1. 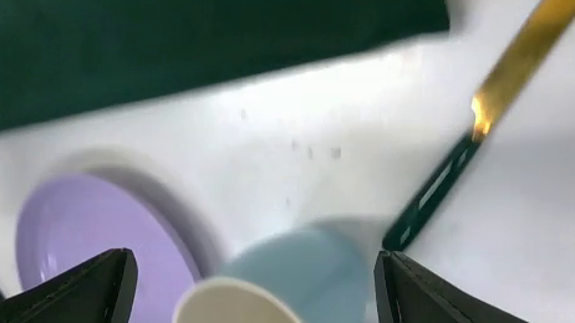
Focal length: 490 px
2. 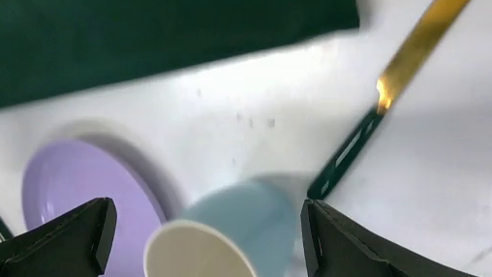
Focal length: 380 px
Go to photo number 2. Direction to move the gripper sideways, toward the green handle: right.
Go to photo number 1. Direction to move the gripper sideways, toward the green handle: right.
